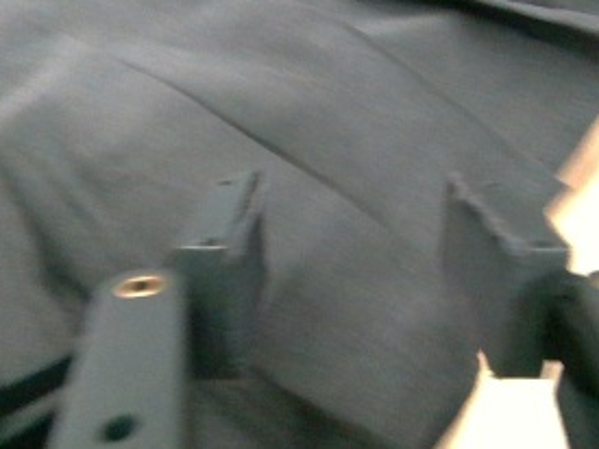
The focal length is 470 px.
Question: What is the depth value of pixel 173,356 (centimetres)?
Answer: Approx. 6.2 cm

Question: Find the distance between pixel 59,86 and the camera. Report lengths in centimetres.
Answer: Approx. 24.4 cm

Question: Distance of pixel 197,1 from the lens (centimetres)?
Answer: Approx. 27.2 cm

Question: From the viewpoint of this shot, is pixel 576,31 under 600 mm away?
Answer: Yes

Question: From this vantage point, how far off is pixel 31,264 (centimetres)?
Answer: Approx. 20.0 cm

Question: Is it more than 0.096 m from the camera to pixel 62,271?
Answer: Yes

